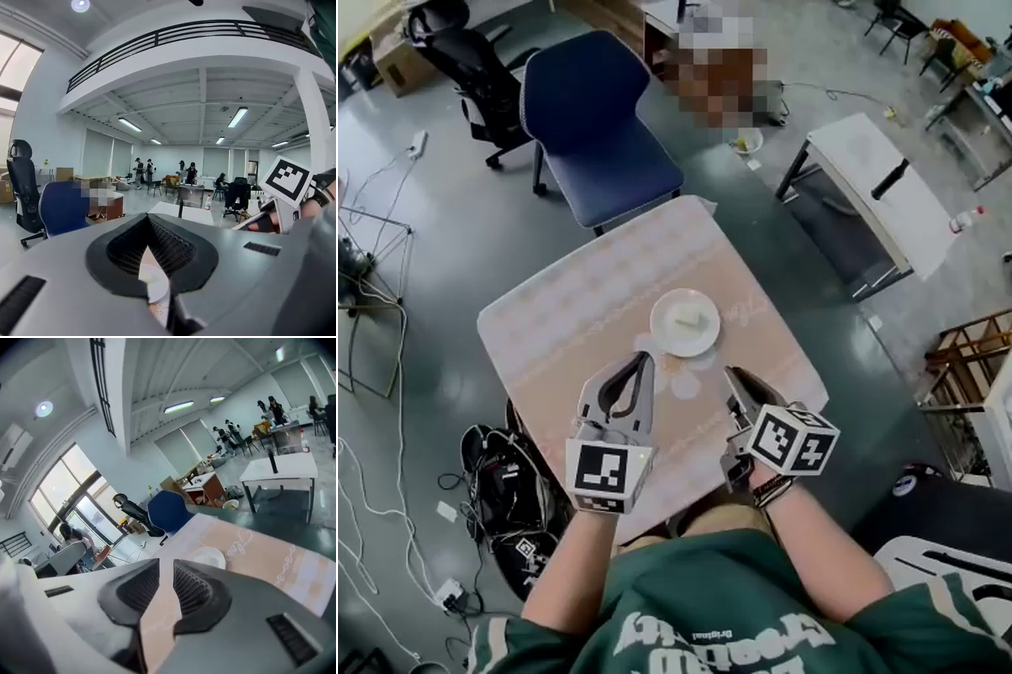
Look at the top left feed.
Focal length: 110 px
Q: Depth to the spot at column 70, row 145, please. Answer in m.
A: 2.477 m
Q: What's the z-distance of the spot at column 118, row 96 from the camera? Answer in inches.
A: 79.9 in
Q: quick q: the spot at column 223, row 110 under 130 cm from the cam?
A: no
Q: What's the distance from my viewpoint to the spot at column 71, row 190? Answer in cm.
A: 68.9 cm
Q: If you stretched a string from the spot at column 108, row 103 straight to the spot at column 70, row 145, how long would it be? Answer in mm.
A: 1811 mm
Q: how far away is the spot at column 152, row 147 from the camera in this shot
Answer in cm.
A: 514.8 cm
